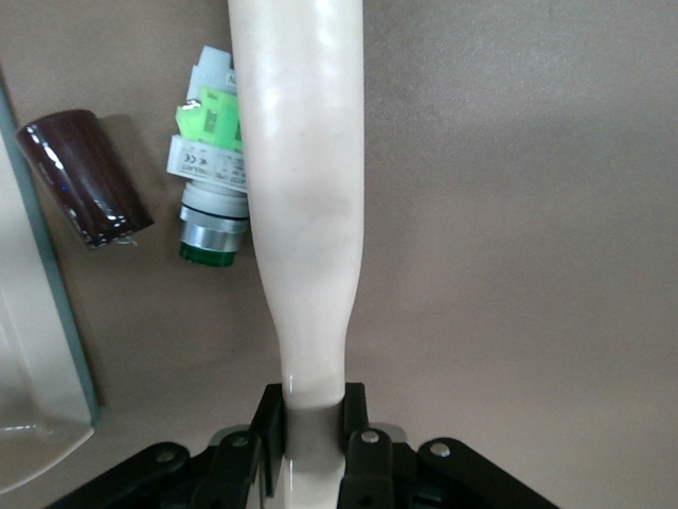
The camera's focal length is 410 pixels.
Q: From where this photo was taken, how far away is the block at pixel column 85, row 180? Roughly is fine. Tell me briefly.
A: Measured from the camera, the block at pixel column 85, row 180 is 0.16 m away.
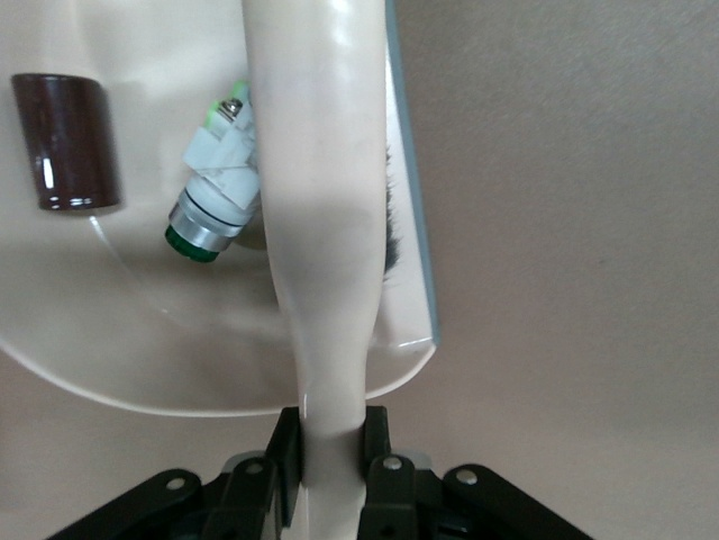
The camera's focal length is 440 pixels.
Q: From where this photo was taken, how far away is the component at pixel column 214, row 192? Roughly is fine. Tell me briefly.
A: Measured from the camera, the component at pixel column 214, row 192 is 0.16 m away.
